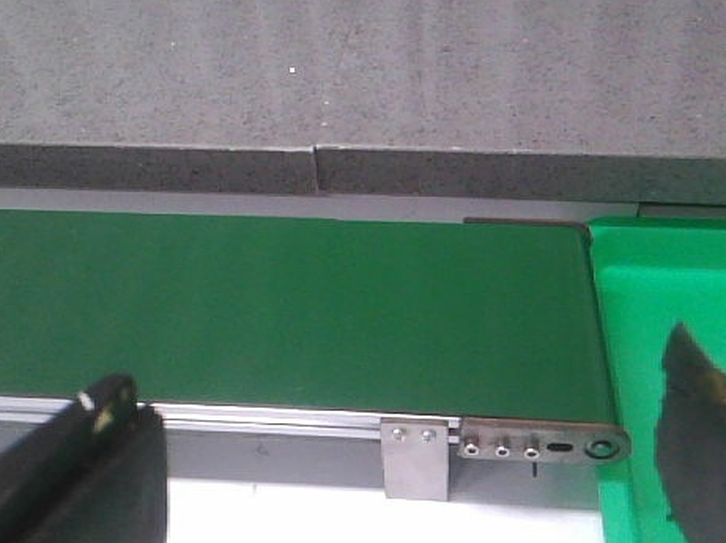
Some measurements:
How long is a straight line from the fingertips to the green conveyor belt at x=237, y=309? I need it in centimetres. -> About 33.8 centimetres
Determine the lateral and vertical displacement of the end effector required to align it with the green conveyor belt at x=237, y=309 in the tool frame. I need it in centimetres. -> 9.2 centimetres to the left; 13.6 centimetres down
